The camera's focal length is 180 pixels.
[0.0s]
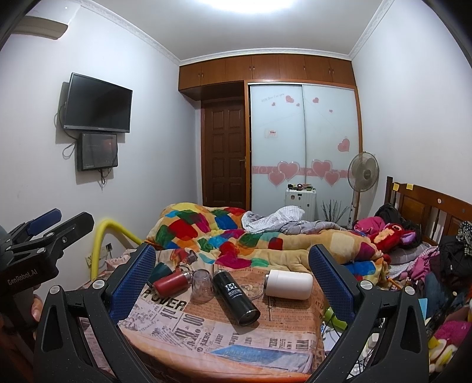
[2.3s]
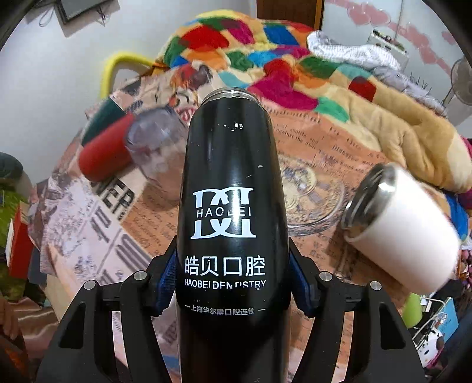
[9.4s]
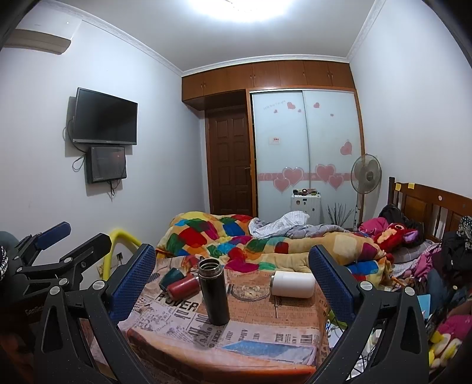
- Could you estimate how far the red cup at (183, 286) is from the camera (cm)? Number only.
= 54.4
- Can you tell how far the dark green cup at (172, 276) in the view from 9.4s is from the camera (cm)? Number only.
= 58.1
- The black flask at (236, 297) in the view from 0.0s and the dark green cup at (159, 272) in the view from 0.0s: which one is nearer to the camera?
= black flask
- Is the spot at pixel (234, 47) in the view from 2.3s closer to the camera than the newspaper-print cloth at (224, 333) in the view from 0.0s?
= No.
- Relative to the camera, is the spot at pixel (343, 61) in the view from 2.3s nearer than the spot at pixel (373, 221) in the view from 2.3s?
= No.
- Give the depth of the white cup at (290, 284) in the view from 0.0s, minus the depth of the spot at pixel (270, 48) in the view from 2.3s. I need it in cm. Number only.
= -6.9
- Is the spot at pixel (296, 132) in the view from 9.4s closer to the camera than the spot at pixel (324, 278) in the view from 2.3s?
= No.
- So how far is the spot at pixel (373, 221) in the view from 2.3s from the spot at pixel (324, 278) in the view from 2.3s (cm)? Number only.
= 7.1
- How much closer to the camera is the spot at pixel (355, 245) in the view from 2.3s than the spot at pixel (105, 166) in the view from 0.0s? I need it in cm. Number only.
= 110.1
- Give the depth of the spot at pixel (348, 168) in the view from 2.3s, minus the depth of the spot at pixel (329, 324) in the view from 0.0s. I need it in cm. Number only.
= -5.2
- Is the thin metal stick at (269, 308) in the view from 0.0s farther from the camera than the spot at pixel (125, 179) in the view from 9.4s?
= No.
